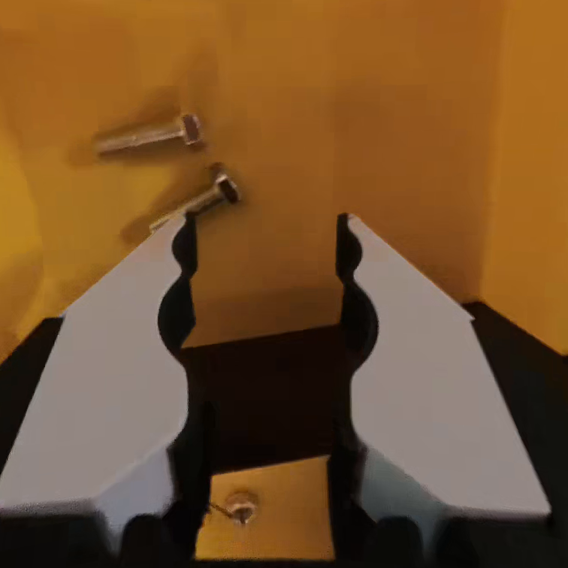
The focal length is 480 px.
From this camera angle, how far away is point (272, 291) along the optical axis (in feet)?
0.69

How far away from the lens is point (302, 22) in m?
0.17

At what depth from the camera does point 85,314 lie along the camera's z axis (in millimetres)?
93

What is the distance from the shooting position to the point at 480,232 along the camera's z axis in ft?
0.71

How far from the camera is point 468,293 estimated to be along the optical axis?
8.93 inches

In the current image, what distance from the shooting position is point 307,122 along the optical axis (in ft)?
0.60

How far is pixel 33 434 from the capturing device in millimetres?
71

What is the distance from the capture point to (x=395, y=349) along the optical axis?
88 millimetres

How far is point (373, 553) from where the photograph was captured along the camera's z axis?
59 millimetres
